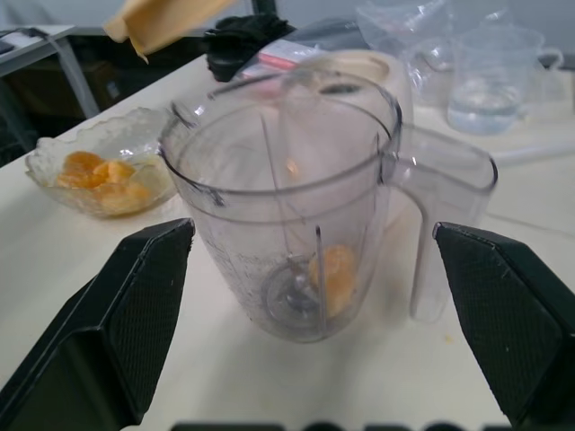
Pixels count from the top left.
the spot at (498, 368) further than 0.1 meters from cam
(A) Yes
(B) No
(B)
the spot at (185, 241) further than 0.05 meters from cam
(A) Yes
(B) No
(A)
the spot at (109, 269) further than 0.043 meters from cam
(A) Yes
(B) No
(A)
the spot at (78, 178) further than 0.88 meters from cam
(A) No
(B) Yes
(A)
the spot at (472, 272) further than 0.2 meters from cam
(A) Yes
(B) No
(B)
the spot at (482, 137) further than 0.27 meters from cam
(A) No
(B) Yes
(B)
